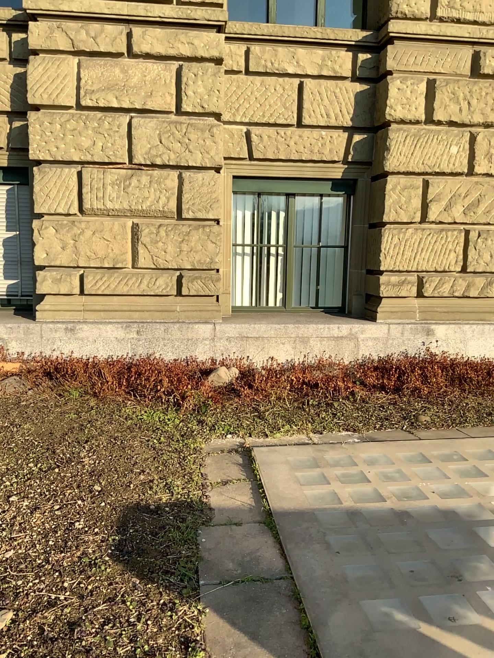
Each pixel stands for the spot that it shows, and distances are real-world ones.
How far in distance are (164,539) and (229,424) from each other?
1775 mm

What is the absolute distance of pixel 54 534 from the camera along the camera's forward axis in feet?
8.54

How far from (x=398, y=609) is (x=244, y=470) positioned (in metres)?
1.52

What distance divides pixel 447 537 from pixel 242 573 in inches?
40.0

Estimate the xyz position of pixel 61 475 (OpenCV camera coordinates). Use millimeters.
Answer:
(-1095, 915, 3242)

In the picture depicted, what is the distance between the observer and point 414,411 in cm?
455

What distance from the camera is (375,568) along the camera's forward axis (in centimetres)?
238

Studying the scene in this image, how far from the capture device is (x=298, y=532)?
106 inches

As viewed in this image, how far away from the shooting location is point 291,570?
2.37 metres

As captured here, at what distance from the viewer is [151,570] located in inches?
92.9

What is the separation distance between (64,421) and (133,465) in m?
0.97

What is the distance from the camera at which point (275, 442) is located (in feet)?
13.1

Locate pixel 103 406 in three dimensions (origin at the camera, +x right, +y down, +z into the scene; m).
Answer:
(-1.19, 0.70, 4.55)

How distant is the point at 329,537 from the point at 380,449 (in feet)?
4.28

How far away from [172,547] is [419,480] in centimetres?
155

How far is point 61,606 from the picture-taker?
2100mm

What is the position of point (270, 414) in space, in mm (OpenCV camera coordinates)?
(201, 765, 4527)

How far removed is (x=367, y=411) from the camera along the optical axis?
457 cm
